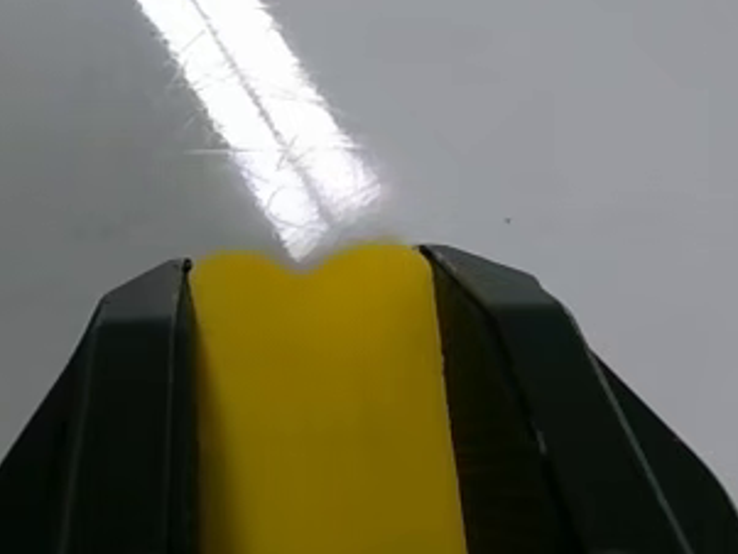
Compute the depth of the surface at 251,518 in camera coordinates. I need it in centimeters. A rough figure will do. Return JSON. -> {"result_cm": 9}
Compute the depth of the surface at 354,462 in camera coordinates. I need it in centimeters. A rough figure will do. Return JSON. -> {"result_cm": 9}
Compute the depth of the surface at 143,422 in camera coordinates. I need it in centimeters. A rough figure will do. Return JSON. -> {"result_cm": 7}
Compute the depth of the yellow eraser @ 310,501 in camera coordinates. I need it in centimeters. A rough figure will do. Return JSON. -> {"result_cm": 9}
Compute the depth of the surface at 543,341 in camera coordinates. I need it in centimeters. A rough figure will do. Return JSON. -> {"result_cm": 8}
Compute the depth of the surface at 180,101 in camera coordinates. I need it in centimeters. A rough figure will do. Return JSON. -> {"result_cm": 12}
